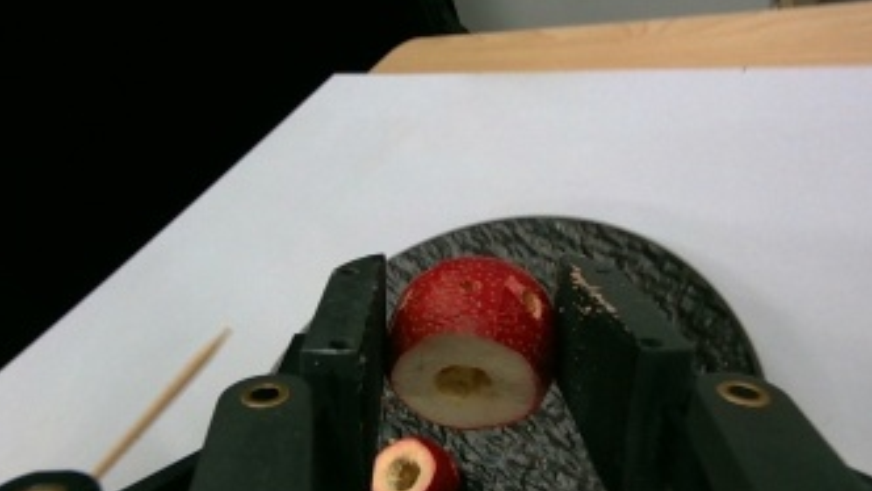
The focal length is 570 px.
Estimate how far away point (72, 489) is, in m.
0.06
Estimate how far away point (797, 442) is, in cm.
6.0
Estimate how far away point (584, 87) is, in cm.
37.0
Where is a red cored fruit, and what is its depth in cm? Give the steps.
Pixel: (471, 329)
Opposite edges: (390, 341), (552, 341)
Size in the image = 552 − 390 = 162 px
Real size ≈ 2.7 cm
Depth = focal length × real size / size in the image = 570 × 2.7 / 162 = 9.5 cm
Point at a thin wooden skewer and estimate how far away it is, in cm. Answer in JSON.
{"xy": [203, 355], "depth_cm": 36.0}
